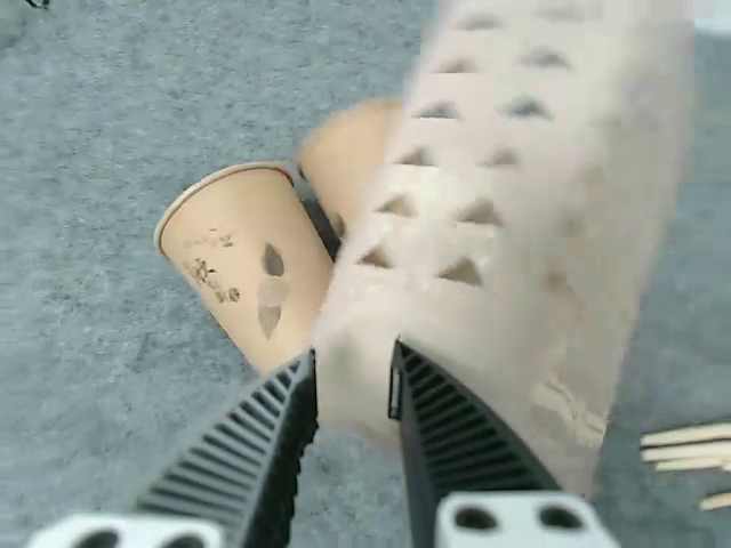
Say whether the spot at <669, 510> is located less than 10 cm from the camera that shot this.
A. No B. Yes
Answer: A.
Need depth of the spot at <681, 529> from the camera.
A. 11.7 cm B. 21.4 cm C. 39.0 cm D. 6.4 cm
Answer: B.
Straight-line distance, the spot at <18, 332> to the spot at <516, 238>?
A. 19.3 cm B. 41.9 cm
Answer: A.
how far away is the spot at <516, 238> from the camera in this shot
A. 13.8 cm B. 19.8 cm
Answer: A.
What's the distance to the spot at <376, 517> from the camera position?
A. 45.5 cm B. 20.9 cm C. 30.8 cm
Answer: B.
